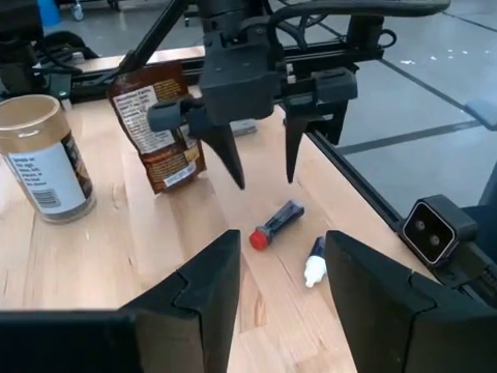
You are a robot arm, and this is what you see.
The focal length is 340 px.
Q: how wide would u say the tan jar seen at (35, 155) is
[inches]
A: 2.3 inches
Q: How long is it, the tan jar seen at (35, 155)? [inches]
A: 4.7 inches
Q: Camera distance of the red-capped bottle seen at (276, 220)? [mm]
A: 325 millimetres
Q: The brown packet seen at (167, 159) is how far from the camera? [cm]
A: 31.7 centimetres
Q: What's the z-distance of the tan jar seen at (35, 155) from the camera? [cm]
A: 27.9 centimetres
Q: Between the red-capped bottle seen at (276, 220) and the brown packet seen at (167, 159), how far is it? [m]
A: 0.120 metres
